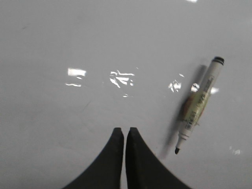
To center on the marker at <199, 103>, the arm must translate right.
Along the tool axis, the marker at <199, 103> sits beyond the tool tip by 11 cm.
